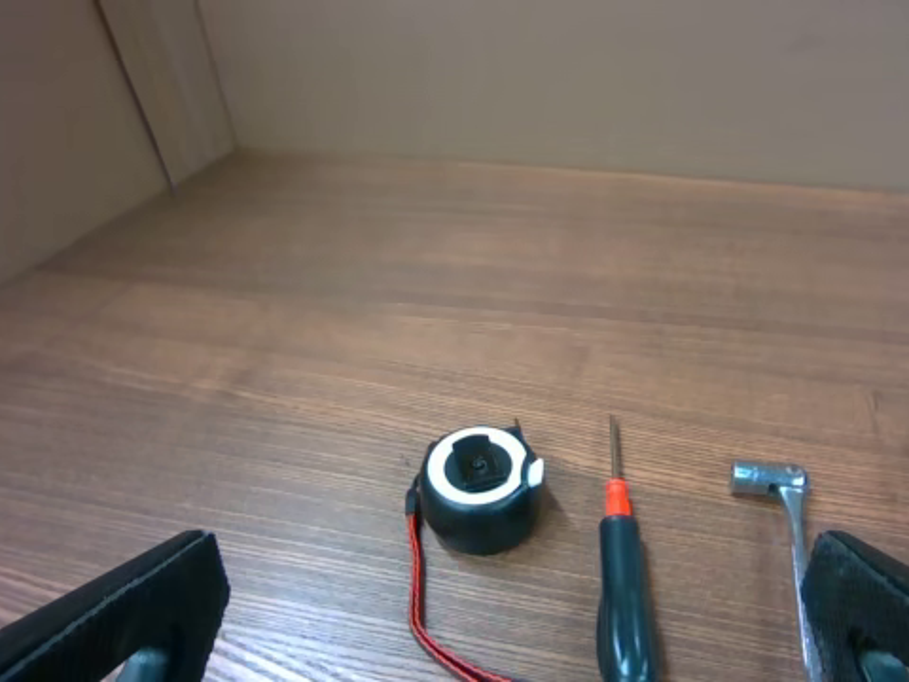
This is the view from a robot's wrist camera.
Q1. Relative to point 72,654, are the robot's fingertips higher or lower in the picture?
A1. higher

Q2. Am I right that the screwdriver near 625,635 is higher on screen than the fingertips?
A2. no

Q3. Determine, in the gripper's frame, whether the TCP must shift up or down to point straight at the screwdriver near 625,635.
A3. down

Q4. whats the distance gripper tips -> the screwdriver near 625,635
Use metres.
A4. 0.151 metres

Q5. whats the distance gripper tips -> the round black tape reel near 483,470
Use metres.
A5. 0.180 metres

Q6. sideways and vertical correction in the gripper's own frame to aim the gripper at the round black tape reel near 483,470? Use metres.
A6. left: 0.016 metres, down: 0.099 metres

